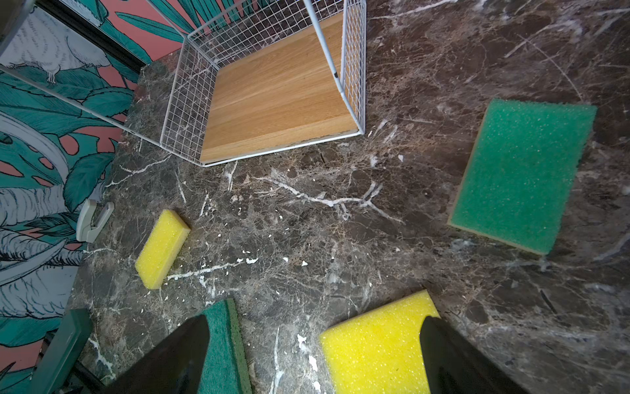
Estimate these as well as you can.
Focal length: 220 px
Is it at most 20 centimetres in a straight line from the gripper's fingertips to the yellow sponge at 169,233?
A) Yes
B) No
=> B)
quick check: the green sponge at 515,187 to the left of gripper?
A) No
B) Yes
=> A)
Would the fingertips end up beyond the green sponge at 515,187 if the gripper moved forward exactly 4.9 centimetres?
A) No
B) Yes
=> A)
